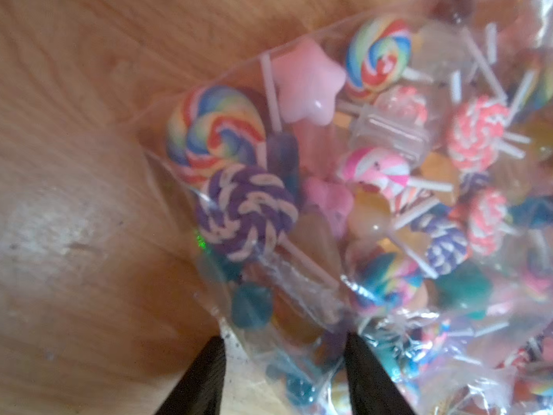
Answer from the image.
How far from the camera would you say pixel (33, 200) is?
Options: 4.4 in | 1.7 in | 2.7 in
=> 2.7 in
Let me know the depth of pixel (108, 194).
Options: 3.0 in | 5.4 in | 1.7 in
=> 3.0 in
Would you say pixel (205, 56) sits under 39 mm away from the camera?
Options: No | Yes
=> No
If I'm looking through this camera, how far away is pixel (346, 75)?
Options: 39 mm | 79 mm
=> 79 mm
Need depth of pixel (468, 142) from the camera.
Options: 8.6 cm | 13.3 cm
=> 8.6 cm
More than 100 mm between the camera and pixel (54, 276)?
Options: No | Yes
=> No
